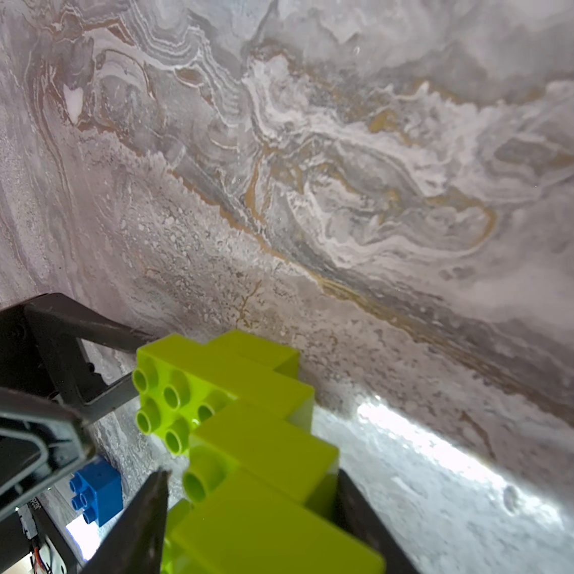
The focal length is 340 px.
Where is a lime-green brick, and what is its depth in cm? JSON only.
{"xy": [263, 554], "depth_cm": 6.3}
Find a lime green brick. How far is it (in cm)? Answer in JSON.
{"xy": [243, 438], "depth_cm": 8.7}
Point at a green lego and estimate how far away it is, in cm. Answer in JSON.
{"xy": [189, 377], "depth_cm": 11.1}
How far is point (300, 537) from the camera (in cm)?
6.6
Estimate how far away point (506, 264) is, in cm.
8.5
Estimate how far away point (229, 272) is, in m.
0.14
